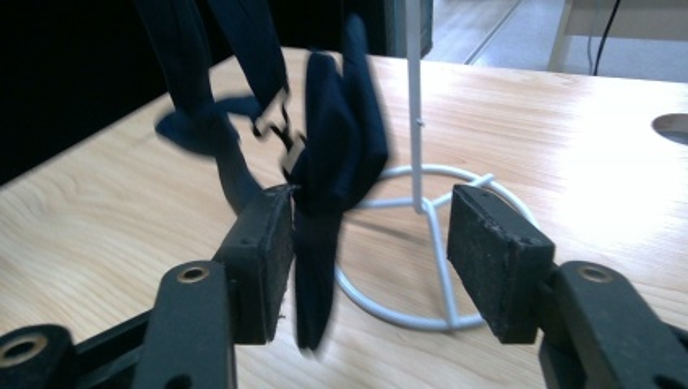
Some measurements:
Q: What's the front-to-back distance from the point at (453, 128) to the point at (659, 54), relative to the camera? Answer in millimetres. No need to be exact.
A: 1329
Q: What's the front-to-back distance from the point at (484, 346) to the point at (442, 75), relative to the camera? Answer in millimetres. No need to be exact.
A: 228
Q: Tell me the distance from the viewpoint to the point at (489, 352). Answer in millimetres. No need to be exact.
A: 174
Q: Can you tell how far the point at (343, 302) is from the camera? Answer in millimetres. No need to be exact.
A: 206
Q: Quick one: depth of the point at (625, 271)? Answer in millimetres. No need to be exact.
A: 195
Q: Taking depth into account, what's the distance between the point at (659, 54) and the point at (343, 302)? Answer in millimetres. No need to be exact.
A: 2201
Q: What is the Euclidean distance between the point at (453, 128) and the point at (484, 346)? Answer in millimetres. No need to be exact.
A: 201
